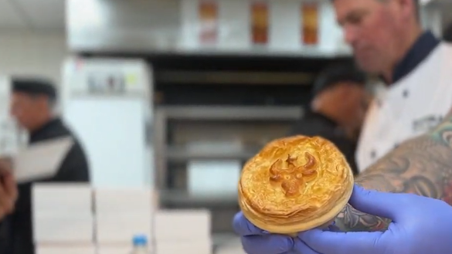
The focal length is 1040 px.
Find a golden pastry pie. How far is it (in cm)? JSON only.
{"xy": [295, 184], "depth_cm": 102.1}
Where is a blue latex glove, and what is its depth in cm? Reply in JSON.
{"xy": [406, 244], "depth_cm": 101.0}
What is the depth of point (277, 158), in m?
1.054
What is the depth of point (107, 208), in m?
2.021
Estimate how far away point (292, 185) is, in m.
1.022
